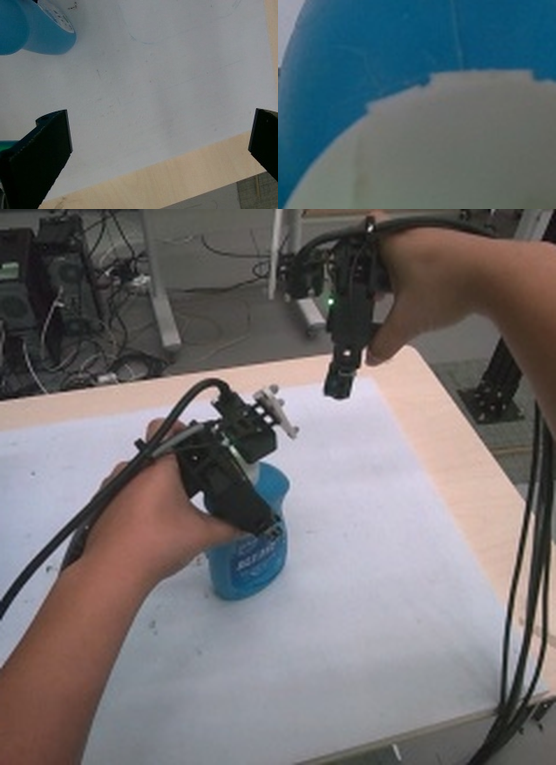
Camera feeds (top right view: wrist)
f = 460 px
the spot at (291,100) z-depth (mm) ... 91
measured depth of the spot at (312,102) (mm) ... 87
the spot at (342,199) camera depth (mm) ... 64
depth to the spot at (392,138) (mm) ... 68
